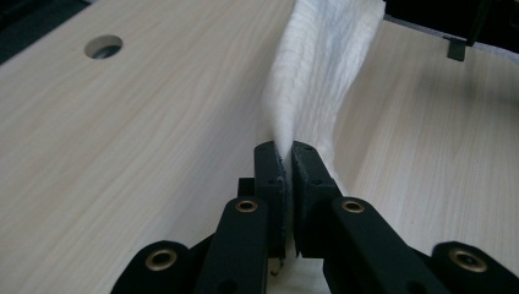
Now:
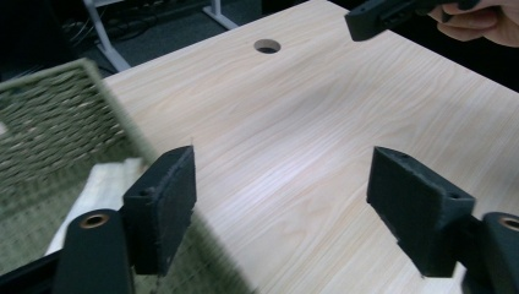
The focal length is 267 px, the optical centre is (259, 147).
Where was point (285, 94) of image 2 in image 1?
[138, 114]
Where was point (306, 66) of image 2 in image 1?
[161, 62]
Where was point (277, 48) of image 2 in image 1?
[120, 45]
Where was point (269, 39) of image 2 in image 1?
[106, 35]
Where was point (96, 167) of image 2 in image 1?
out of view
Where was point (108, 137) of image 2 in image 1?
out of view
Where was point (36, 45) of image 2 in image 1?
out of view
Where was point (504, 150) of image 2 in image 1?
[406, 103]
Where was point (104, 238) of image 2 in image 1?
on the gripper
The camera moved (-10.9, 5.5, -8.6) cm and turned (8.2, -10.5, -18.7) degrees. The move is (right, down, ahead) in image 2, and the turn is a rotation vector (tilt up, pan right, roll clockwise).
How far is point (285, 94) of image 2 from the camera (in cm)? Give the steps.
Match in image 1: (138, 114)
Lens distortion: small
Corrected for the turn = (138, 114) rotated by (-8.2, 10.5, 18.7) degrees = (203, 126)
Parallax in x = 203 - 285 = -82 px
Pixels from centre = 203 - 259 = -56 px
Depth = (focal length · move right - pixels from centre · move ahead) / parallax = (267 · (-10.9) - (-56) · (-8.6)) / (-82) = (-2910.3 - 481.6) / (-82) = -3391.9 / (-82) = 41.4 cm
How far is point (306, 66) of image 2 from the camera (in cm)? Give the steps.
Match in image 1: (161, 62)
Lens distortion: small
Corrected for the turn = (161, 62) rotated by (-8.2, 10.5, 18.7) degrees = (239, 87)
Parallax in x = 239 - 306 = -67 px
Pixels from centre = 239 - 259 = -20 px
Depth = (focal length · move right - pixels from centre · move ahead) / parallax = (267 · (-10.9) - (-20) · (-8.6)) / (-67) = (-2910.3 - 172) / (-67) = -3082.3 / (-67) = 46.0 cm
